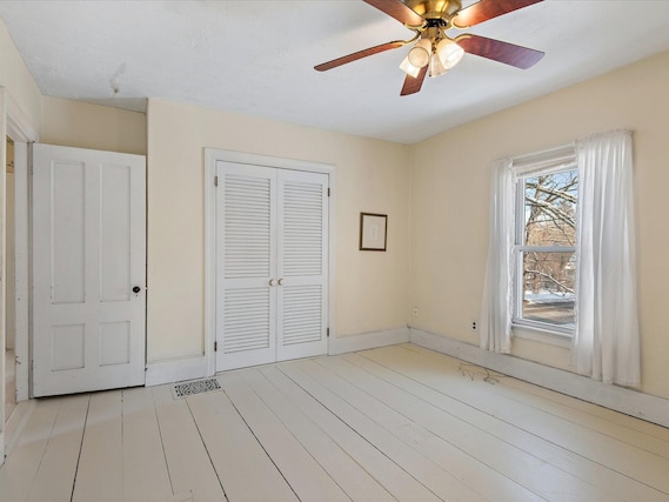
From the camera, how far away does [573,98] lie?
9.84ft

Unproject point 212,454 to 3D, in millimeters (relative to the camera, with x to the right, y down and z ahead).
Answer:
(-740, 1227, 2098)

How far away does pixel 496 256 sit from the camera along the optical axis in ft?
11.6

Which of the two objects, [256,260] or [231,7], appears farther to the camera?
[256,260]

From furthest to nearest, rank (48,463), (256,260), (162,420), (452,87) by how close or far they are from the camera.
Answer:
(256,260)
(452,87)
(162,420)
(48,463)

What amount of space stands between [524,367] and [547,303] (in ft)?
2.06

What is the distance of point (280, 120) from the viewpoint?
12.3 feet

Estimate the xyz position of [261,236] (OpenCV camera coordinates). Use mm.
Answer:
(-768, -148, 3660)

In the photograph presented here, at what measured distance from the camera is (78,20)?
2042 millimetres

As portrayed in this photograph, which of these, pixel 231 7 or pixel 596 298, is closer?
pixel 231 7

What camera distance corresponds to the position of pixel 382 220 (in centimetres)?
450

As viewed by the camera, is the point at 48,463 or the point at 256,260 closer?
the point at 48,463

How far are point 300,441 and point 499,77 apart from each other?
3.09 m

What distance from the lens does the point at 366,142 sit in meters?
4.37

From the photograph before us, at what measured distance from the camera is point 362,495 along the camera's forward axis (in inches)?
69.7

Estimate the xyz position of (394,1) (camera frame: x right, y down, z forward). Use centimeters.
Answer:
(27, -114, 161)

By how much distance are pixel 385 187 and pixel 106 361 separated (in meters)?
3.52

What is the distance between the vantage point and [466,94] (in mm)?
3169

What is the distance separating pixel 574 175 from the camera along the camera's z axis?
10.3 feet

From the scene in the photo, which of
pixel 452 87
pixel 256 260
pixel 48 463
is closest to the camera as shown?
pixel 48 463

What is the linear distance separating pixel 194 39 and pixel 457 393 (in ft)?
11.0

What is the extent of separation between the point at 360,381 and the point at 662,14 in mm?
3293

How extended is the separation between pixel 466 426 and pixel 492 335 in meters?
1.28
